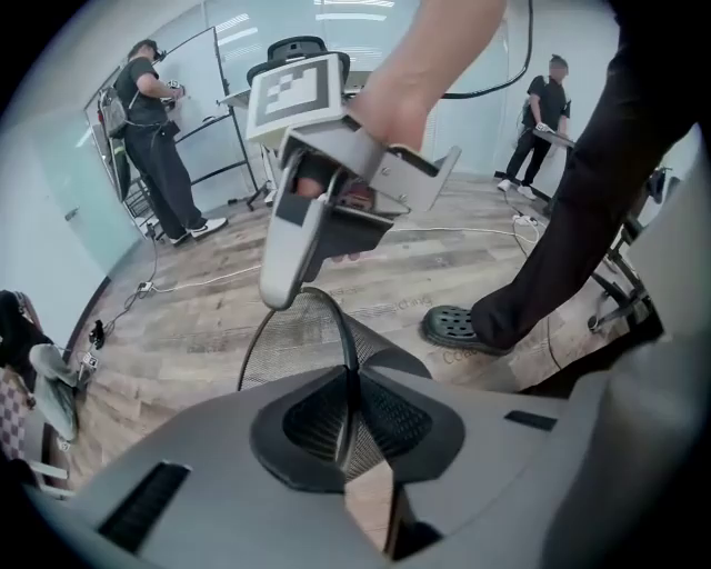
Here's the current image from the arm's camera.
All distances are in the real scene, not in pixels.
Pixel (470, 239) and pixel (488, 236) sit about 14.6 centimeters from each other.
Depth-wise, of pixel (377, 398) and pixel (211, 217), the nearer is pixel (377, 398).
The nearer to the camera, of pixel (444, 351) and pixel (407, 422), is pixel (407, 422).
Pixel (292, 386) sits 7.9 centimeters from the camera.
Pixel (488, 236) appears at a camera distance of 74.3 centimeters.
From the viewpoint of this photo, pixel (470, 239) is 72.9 centimeters away.
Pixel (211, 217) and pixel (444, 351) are 214.7 centimeters apart.
